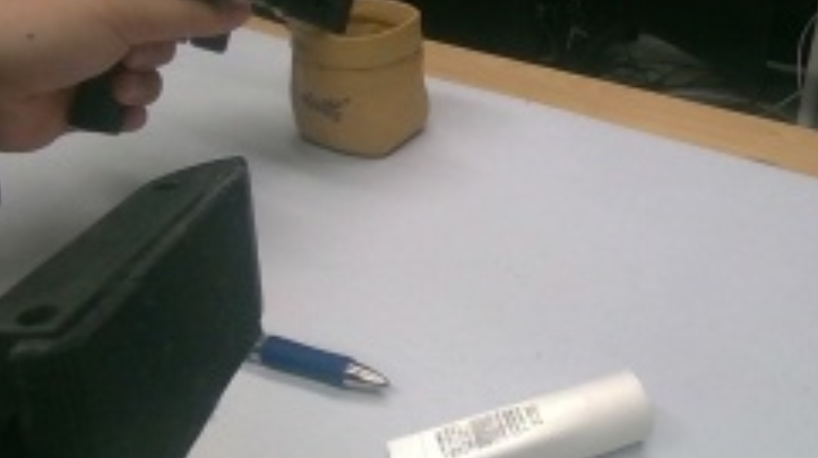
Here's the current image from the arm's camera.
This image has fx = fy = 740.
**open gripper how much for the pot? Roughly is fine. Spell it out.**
Eight centimetres

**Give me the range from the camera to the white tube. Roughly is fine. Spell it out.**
Twenty-four centimetres

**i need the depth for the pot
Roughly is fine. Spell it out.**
Forty-two centimetres

